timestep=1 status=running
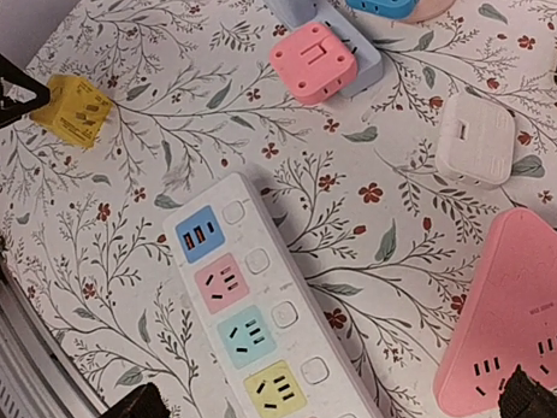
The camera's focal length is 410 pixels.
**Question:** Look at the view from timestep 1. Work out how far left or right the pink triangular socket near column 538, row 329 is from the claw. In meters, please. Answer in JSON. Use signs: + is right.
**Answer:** {"right_m": 0.123}

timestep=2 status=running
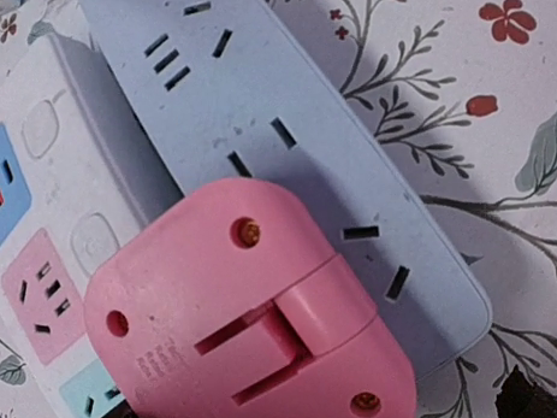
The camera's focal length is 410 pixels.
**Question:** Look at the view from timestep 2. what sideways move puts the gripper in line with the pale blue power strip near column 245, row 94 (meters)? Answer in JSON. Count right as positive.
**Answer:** {"right_m": -0.021}

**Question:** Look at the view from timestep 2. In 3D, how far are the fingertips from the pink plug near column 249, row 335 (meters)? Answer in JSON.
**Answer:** {"answer_m": 0.037}

